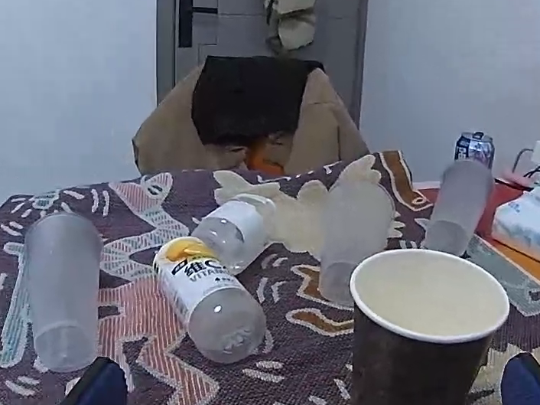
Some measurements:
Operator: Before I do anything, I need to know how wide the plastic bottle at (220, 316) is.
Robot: roughly 0.057 m
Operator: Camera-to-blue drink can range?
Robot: roughly 0.708 m
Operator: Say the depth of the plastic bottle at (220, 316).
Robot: roughly 0.360 m
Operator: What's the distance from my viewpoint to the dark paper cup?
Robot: roughly 0.237 m
